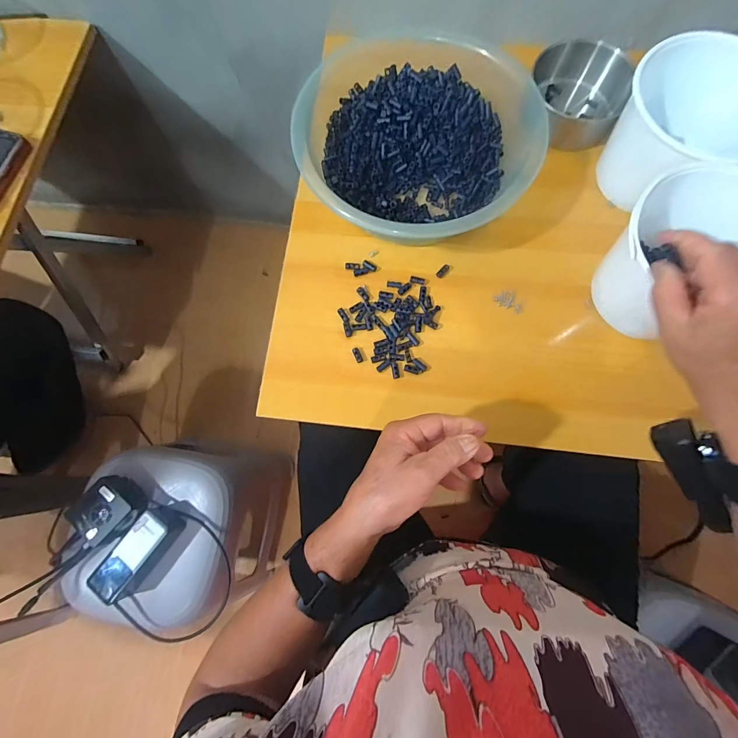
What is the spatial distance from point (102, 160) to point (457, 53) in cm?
100.4

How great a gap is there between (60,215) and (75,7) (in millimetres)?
697

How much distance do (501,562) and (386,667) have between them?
0.16m

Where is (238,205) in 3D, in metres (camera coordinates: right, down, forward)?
(-0.339, -0.425, 0.934)

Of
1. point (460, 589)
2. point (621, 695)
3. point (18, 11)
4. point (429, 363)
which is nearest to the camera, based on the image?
point (621, 695)

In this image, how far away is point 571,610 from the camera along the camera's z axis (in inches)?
10.17

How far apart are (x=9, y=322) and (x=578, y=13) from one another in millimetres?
933

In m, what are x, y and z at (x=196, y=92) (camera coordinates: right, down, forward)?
(-0.321, -0.512, 0.667)

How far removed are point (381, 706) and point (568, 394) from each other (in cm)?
34.6

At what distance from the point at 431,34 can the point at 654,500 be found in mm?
700

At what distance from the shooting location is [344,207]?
38.4 centimetres

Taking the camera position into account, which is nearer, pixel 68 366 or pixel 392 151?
pixel 392 151

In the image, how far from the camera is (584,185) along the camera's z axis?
1.506 ft

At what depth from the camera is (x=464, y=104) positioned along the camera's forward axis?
44.2cm

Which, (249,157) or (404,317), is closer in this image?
(404,317)

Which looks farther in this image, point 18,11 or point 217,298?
point 217,298

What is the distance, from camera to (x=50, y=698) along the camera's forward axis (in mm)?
763

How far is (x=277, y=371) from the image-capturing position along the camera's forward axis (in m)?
0.42

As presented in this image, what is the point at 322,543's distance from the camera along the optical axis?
0.28 m

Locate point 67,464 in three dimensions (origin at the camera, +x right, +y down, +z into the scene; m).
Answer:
(-0.664, 0.211, 0.791)

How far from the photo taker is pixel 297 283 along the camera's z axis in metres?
0.45

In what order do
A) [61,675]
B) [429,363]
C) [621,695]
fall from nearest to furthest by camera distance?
[621,695]
[429,363]
[61,675]

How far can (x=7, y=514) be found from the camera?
0.65 m
